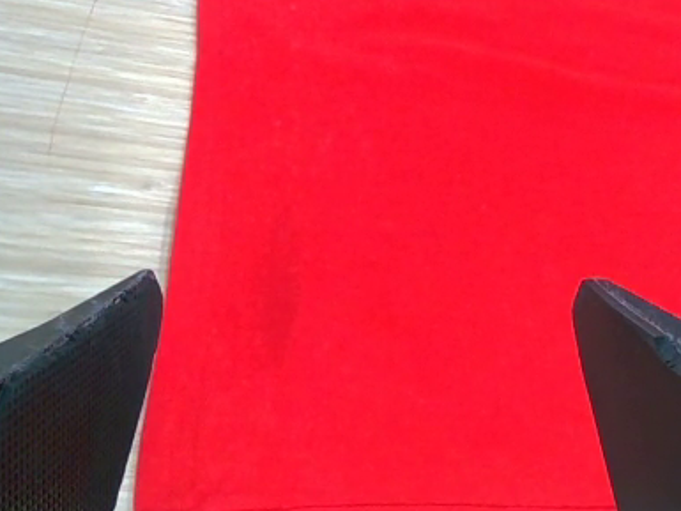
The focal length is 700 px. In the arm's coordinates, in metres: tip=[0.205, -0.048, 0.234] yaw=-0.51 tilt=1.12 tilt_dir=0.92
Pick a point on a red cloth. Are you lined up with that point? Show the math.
Red cloth: at (522, 53)
Spot straight below the gripper: (257, 329)
Gap right in the picture ~ 0.157 m
Gap up in the picture ~ 0.172 m
Picture right, in the arm's axes = (cos(yaw), sin(yaw)) = (cos(-0.51), sin(-0.51)) = (0.873, -0.488)
Picture up, in the arm's axes = (-sin(yaw), cos(yaw)) = (0.488, 0.873)
Move = gap right * picture right + gap up * picture up = 0.157 * (0.873, -0.488) + 0.172 * (0.488, 0.873) = (0.221, 0.074) m
New position = tip + move = (0.205, -0.048) + (0.221, 0.074) = (0.426, 0.026) m
Distance to move = sqrt(0.221**2 + 0.074**2) = 0.233 m
Lined up (within 0.02 m)? 0.233 >= 0.02, so no
